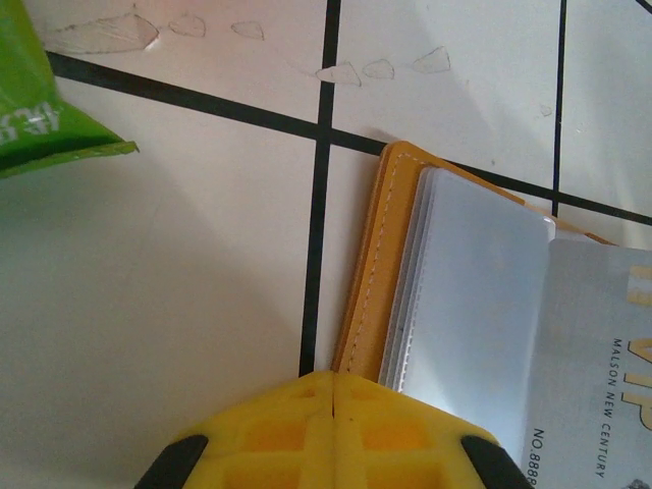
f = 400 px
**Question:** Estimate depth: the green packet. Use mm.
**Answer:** The depth is 57 millimeters.

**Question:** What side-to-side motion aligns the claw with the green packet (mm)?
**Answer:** 41 millimeters left, approximately.

